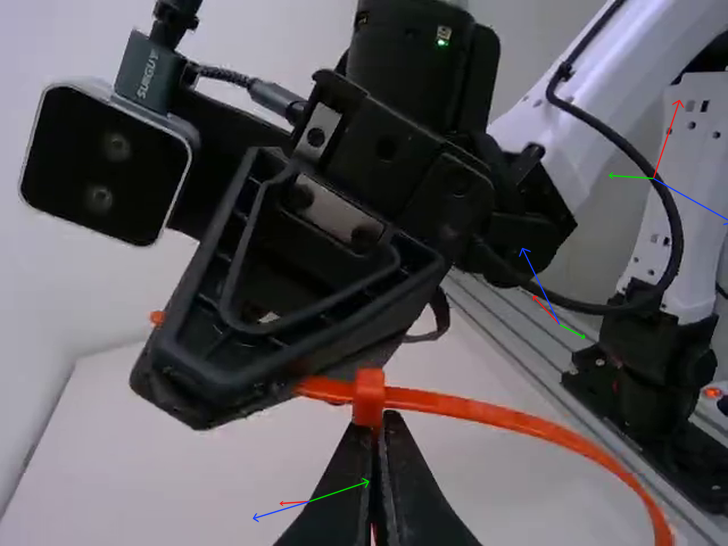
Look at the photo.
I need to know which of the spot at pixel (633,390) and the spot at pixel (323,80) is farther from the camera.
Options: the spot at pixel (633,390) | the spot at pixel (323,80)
the spot at pixel (633,390)
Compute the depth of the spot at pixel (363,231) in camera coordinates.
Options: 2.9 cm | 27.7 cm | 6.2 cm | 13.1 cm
13.1 cm
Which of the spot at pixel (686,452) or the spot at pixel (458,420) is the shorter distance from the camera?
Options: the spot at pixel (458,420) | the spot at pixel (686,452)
the spot at pixel (686,452)
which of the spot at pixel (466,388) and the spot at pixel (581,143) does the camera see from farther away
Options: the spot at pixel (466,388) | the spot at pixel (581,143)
the spot at pixel (466,388)
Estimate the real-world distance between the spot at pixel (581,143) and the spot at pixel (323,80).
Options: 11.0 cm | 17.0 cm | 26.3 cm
17.0 cm
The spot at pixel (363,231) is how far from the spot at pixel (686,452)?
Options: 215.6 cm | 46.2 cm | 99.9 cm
46.2 cm
